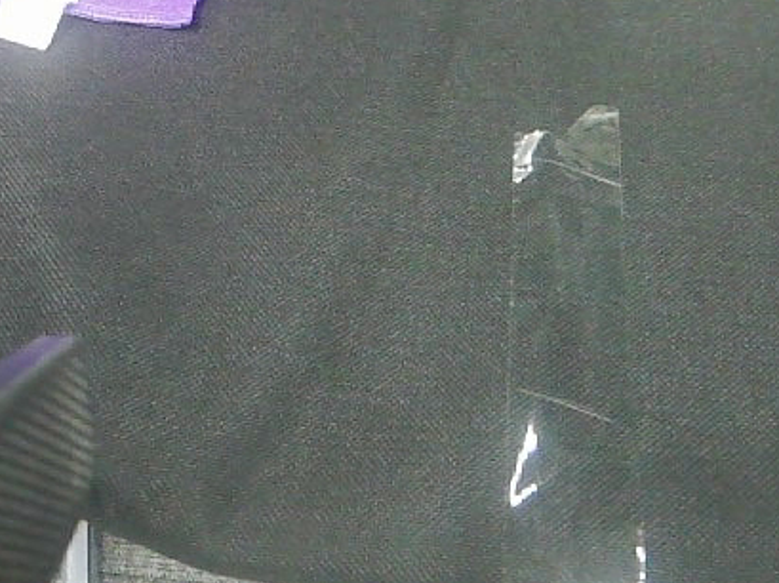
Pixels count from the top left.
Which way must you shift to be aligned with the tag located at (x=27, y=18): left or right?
left
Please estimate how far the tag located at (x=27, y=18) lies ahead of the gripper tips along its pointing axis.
30.7cm
